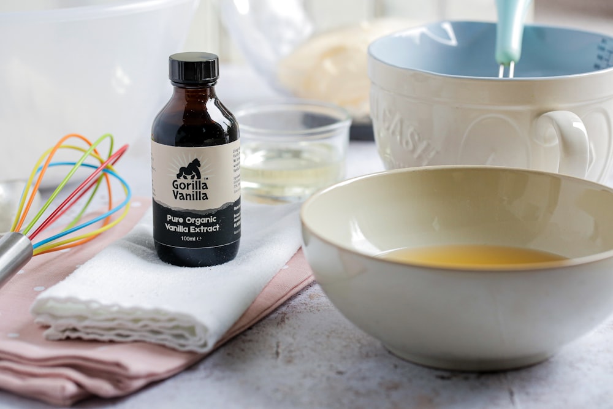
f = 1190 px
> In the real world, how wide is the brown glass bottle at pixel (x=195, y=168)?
approximately 1.8 inches
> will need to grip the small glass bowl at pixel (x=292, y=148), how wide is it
approximately 3.2 inches
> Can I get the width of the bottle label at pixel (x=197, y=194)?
approximately 1.8 inches
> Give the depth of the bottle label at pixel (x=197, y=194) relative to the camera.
approximately 24.8 inches
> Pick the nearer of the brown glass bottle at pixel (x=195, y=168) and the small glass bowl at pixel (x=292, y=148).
the brown glass bottle
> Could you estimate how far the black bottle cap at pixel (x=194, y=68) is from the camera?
approximately 24.2 inches
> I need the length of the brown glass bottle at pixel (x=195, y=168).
approximately 4.4 inches
